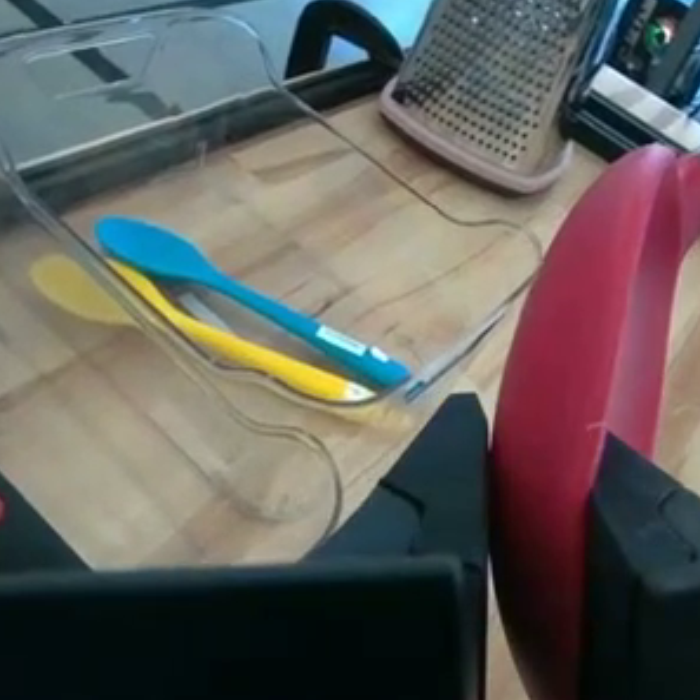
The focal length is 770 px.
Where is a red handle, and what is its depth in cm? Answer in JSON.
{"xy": [583, 382], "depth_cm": 8.3}
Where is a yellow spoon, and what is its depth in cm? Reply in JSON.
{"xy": [64, 281], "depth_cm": 38.0}
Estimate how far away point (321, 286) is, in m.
0.460
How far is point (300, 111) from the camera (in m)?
0.579
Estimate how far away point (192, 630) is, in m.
0.035
